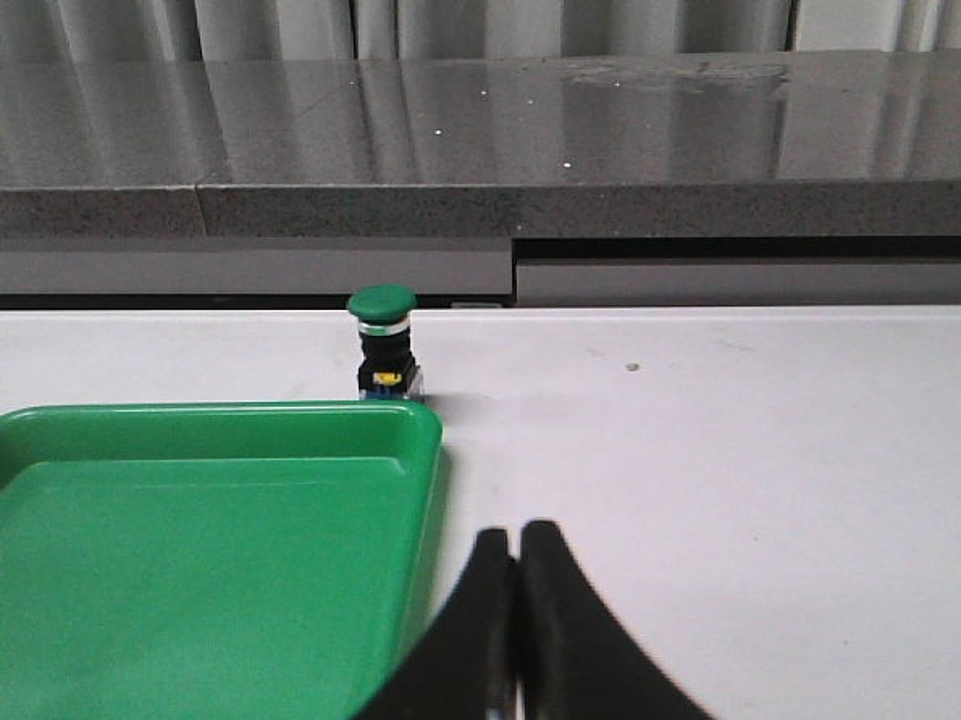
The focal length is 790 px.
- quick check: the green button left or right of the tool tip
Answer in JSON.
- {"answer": "left"}
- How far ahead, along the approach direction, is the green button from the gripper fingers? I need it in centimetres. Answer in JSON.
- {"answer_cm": 32.4}
